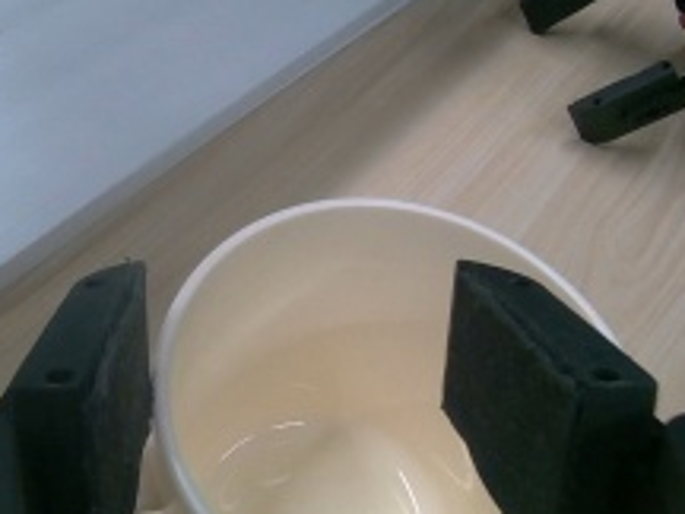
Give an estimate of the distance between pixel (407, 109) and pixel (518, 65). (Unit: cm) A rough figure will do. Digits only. 7
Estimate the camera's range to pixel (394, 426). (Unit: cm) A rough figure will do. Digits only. 19
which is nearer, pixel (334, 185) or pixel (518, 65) pixel (334, 185)
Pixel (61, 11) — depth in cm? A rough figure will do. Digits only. 28
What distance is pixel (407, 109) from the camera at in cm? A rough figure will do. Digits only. 31
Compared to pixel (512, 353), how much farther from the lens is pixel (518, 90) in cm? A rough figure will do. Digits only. 25
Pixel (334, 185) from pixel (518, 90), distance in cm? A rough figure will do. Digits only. 12
